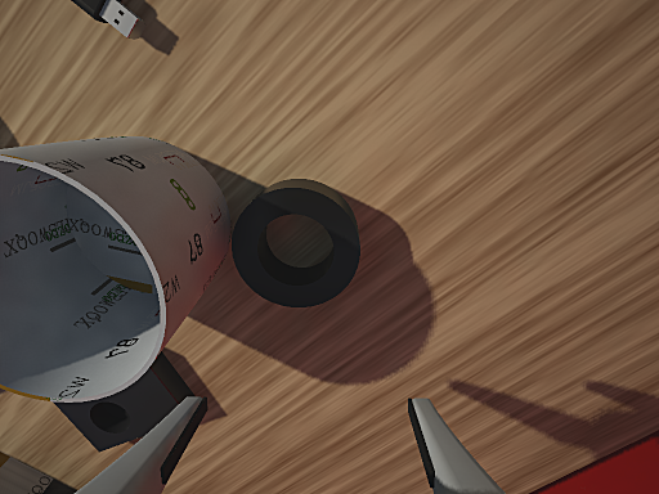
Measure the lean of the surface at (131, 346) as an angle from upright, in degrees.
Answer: 0
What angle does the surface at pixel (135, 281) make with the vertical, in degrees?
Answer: 90
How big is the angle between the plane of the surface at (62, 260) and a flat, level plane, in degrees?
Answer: 88
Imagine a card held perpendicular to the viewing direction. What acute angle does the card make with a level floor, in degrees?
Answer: 21
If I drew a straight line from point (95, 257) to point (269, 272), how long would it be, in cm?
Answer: 8.7
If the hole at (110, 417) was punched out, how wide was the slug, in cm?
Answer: 2.2
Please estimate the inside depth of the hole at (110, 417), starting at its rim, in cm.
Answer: 1.0
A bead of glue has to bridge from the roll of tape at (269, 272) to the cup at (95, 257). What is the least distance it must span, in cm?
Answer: 0.5
